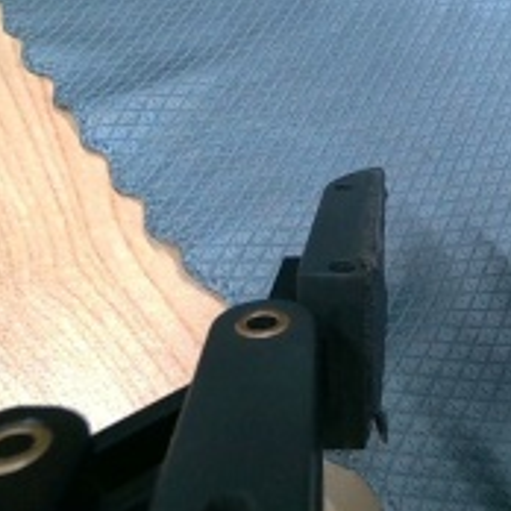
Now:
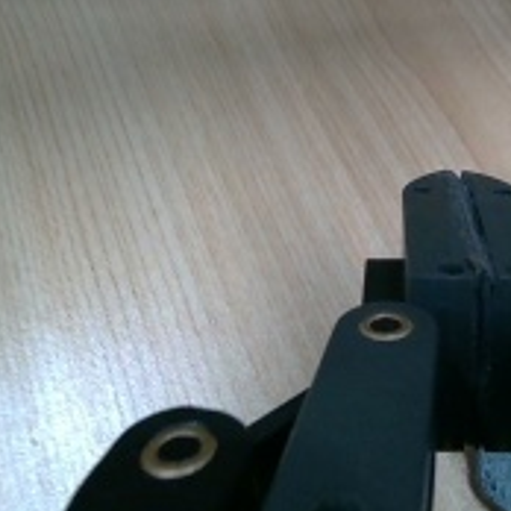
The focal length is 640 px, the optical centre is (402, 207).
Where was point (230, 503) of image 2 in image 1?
on the gripper
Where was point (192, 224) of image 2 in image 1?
out of view
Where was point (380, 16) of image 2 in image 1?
out of view
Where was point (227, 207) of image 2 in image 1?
out of view
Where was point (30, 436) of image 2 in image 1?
out of view
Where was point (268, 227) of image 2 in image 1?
out of view
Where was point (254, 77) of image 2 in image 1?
out of view
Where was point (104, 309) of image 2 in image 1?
out of view
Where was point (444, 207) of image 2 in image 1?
on the gripper
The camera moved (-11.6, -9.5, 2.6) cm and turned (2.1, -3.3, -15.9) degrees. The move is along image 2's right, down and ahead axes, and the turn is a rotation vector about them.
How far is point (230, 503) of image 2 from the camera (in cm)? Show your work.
In image 1: it moves with the camera, so can't triangulate
Depth ≈ 5.3 cm
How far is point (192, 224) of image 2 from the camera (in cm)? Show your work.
In image 1: out of view, so can't triangulate
Depth ≈ 13.4 cm
